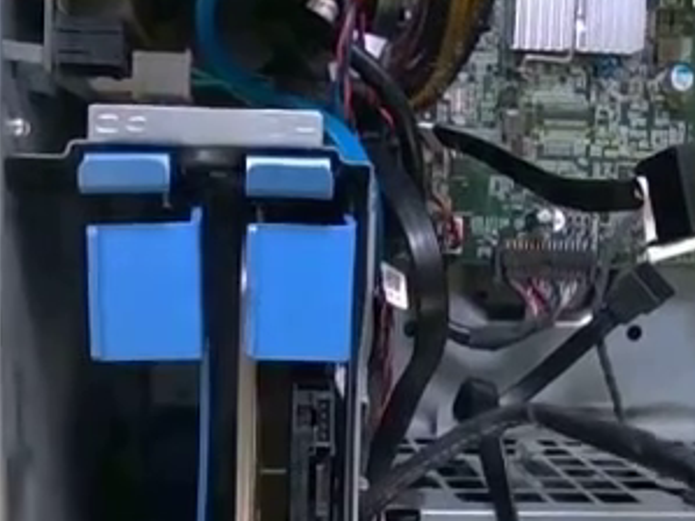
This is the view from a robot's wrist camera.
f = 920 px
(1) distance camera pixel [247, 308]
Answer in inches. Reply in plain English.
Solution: From where the picture was taken, pixel [247, 308] is about 6.9 in away.
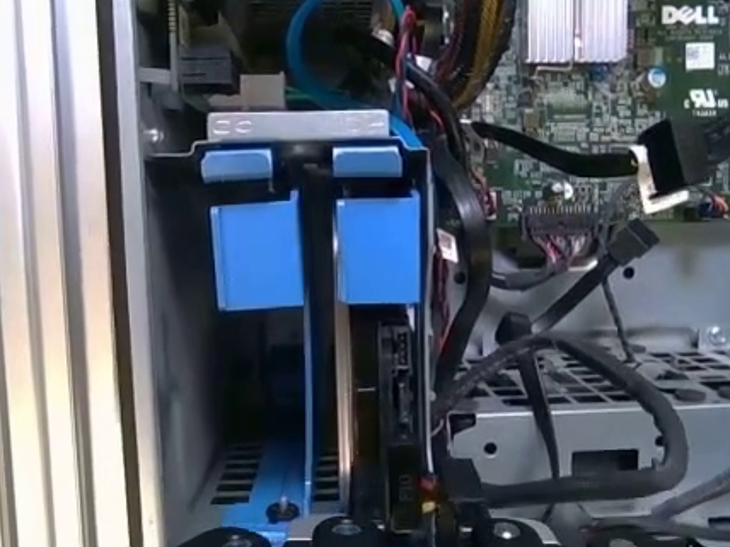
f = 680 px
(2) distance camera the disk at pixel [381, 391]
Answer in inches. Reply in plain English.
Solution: From where the picture was taken, the disk at pixel [381, 391] is about 6.9 in away.
